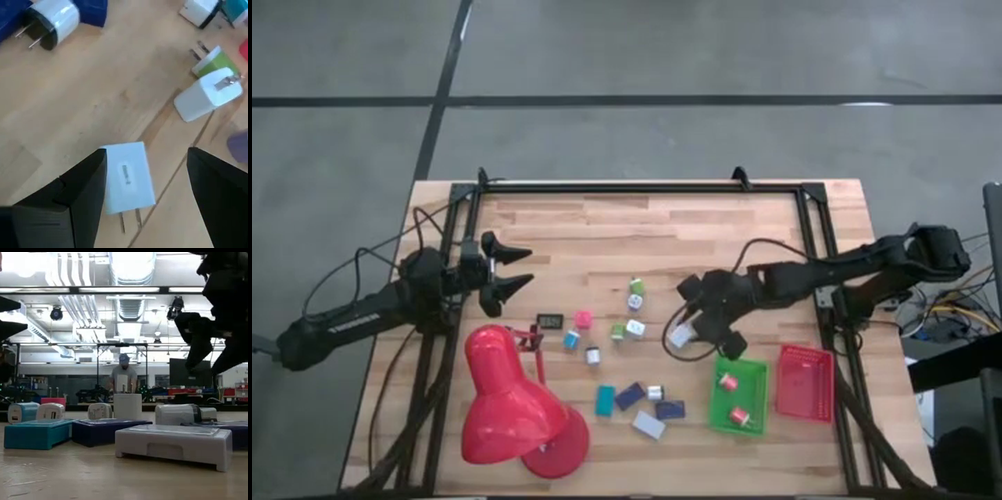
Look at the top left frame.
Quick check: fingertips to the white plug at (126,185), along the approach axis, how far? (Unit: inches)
The gripper's remaining advance to be level with the white plug at (126,185) is 1.6 in.

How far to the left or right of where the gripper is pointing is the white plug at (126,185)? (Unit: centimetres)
Centering the tool tip on the white plug at (126,185) calls for a sideways translation of 1.4 cm left.

